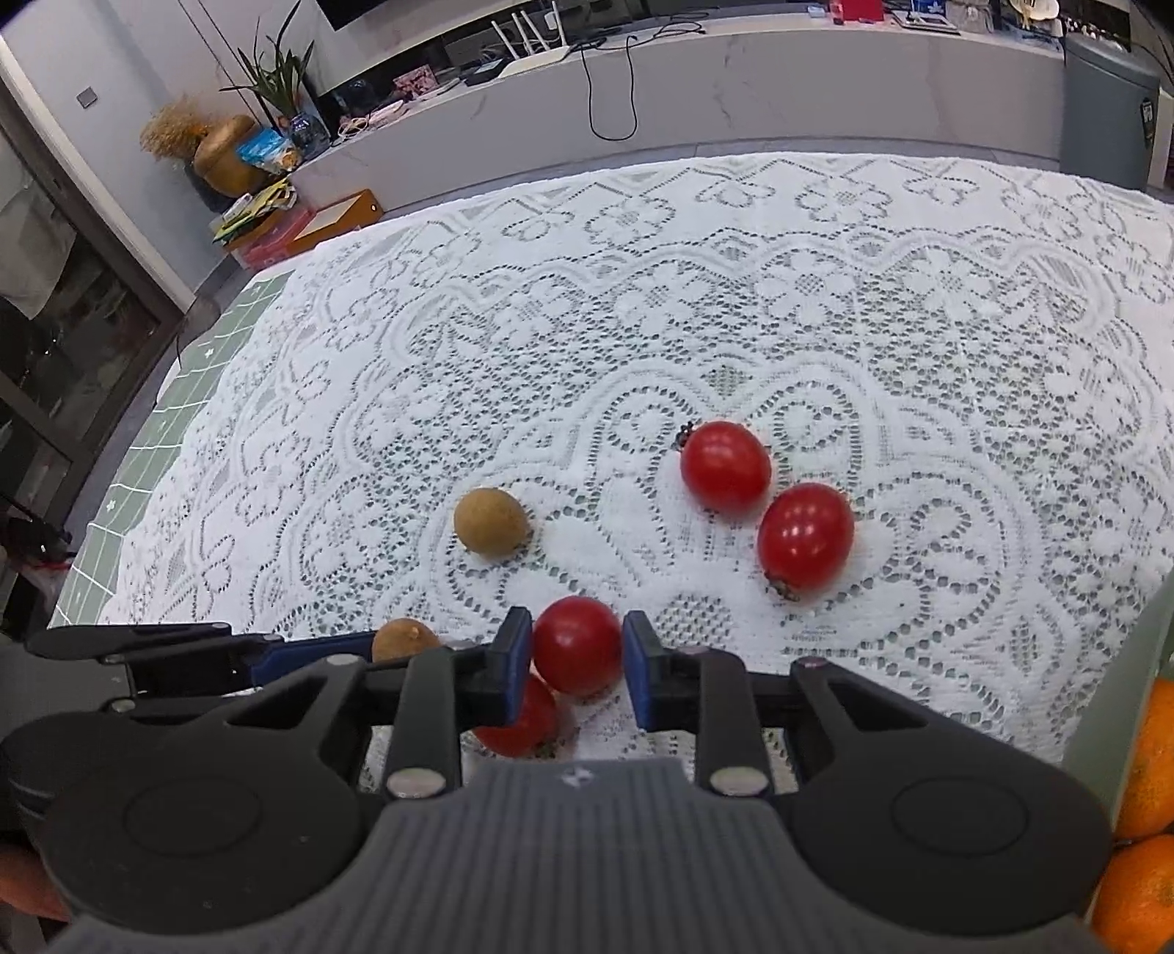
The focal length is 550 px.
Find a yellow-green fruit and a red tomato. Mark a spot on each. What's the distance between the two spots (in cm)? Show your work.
Yellow-green fruit: pixel (491, 525), depth: about 20.4 cm
Red tomato: pixel (577, 634), depth: about 14.4 cm
Offset across the image: about 4.1 cm
Depth offset = 20.4 - 14.4 = 6.0 cm
Distance = sqrt(offset across the image^2 + depth offset^2) = sqrt(4.1^2 + 6.0^2) = 7.3 cm
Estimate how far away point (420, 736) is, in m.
0.068
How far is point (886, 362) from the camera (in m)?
0.203
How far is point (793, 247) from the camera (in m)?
0.260
